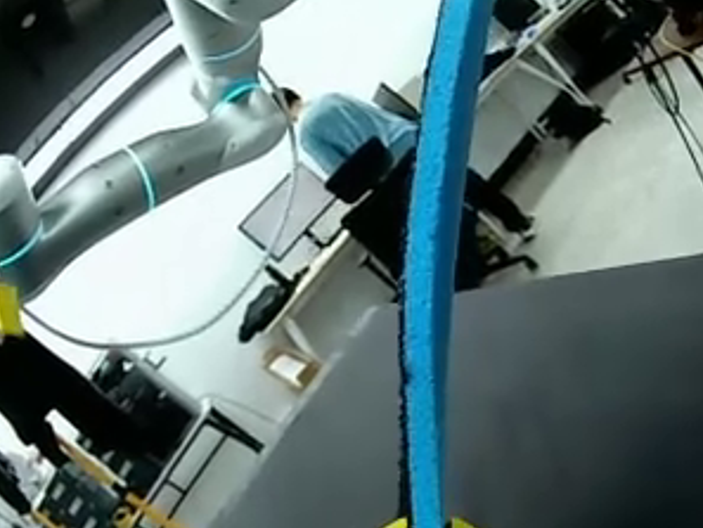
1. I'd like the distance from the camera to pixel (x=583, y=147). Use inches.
Roughly 118.8 inches from the viewpoint.
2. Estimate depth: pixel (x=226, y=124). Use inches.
Approximately 27.1 inches.
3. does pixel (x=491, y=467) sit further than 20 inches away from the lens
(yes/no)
No.
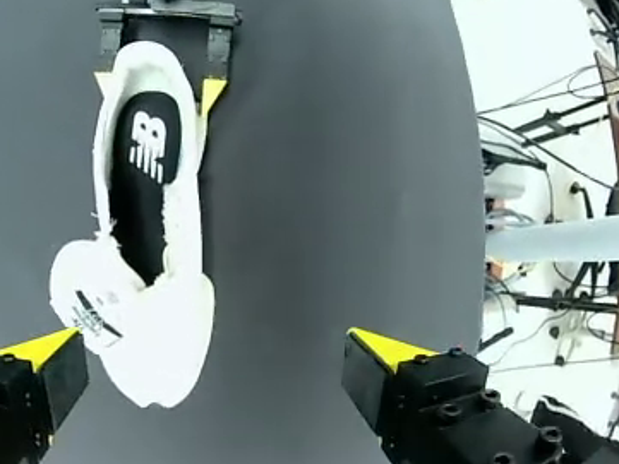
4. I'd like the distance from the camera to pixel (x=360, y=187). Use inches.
Roughly 14.7 inches from the viewpoint.
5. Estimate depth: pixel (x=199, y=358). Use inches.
Approximately 10.5 inches.
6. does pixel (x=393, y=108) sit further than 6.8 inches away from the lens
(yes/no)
Yes.
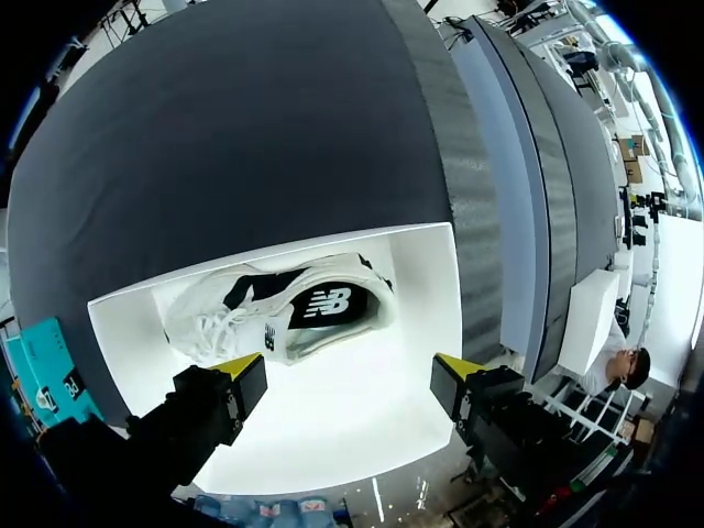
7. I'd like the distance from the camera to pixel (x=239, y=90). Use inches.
Roughly 9.6 inches from the viewpoint.
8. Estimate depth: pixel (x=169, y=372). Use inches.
Approximately 9.6 inches.
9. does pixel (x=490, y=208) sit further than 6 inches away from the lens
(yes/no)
Yes.
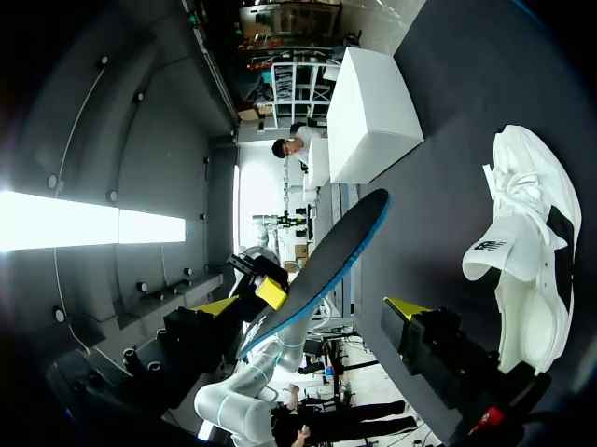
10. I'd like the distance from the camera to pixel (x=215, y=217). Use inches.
Roughly 178.1 inches from the viewpoint.
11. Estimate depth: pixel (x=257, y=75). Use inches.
Approximately 95.1 inches.
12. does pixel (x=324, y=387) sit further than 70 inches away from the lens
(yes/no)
Yes.
